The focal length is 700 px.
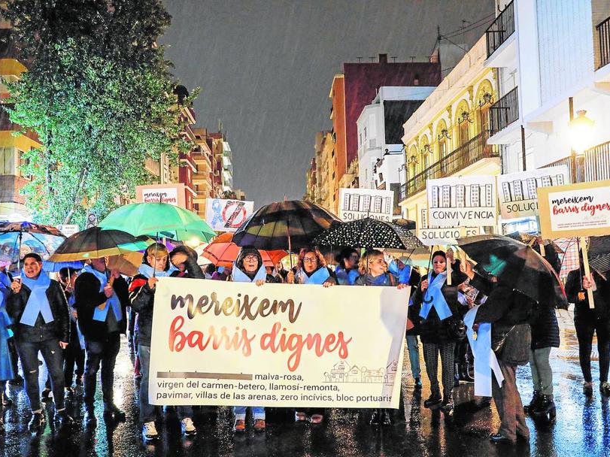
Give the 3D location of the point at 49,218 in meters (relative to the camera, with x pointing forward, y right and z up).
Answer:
(23.87, -8.86, 0.35)

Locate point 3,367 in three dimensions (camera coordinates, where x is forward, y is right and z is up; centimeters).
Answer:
(744, -326, -151)

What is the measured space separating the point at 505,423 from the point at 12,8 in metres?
20.6

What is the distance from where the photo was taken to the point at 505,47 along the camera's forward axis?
2340cm

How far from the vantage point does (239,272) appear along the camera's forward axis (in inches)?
293

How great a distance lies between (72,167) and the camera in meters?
23.0

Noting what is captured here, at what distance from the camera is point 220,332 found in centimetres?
708

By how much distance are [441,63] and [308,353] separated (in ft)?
158

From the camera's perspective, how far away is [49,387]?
31.9ft

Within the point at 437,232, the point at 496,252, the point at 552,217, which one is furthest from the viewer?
the point at 437,232

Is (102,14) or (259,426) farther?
(102,14)

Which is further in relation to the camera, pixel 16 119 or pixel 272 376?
pixel 16 119

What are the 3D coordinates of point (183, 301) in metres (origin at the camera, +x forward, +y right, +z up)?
(7.02, -1.23, -0.73)

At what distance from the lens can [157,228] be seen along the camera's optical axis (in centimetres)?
879

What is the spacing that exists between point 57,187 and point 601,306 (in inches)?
754

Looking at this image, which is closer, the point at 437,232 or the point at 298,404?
the point at 298,404

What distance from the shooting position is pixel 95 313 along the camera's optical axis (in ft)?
26.0

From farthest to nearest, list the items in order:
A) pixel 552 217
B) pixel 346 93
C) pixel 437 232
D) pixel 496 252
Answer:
pixel 346 93, pixel 437 232, pixel 552 217, pixel 496 252

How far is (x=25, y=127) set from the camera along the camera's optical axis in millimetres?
27834

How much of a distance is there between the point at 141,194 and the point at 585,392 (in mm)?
9370

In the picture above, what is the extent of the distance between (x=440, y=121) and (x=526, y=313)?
90.1 ft

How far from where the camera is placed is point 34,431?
7.44 meters

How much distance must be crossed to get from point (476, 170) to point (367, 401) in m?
21.4
